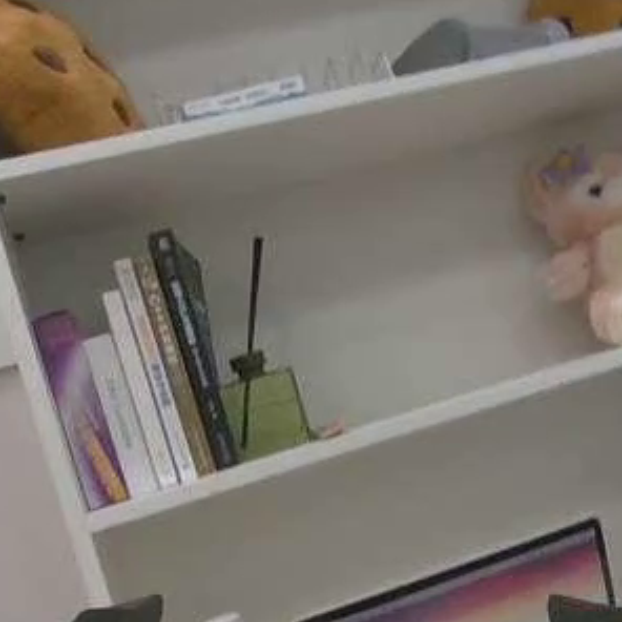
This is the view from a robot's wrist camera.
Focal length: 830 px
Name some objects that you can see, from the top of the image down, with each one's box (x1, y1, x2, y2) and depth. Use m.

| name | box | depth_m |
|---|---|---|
| book | [149, 229, 240, 469] | 0.857 |
| book | [132, 256, 214, 475] | 0.852 |
| book | [113, 258, 198, 483] | 0.847 |
| book | [103, 290, 179, 490] | 0.845 |
| book | [32, 311, 128, 511] | 0.836 |
| book | [84, 334, 158, 498] | 0.842 |

